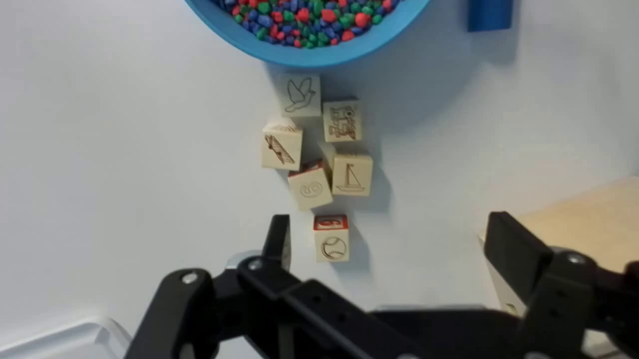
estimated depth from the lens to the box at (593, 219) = 32.2 cm.
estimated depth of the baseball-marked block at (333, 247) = 30.9 cm.
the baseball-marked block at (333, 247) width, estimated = 2.9 cm.
